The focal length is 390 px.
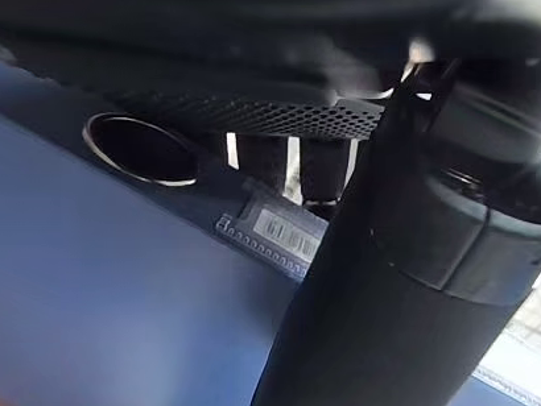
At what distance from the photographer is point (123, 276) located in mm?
120

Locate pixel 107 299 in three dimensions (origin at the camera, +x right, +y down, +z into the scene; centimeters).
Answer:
(-5.2, 3.2, 13.4)

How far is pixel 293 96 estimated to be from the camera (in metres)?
0.065

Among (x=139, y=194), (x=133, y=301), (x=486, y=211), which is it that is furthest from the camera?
(x=133, y=301)

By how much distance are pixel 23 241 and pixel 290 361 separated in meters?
0.100

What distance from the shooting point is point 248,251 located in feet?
0.296

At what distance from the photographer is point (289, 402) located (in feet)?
0.213

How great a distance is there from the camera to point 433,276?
4.8cm

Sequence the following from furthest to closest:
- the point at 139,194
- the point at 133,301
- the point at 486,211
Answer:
the point at 133,301
the point at 139,194
the point at 486,211

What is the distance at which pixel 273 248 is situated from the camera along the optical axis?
0.093m

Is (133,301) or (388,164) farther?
(133,301)

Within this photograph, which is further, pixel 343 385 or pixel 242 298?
pixel 242 298

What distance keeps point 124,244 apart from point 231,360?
5.2 cm

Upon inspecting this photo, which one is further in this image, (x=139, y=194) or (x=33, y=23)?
(x=139, y=194)

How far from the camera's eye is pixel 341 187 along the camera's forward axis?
13.4cm

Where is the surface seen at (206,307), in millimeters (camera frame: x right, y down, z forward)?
(-18, 30, 112)

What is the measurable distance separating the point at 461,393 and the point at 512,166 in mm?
83

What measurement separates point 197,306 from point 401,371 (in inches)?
2.83

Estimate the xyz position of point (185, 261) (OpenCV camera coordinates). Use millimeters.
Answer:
(-21, 15, 101)

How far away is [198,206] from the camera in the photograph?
94mm

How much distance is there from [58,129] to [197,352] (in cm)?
7.7

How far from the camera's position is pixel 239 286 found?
0.099 meters
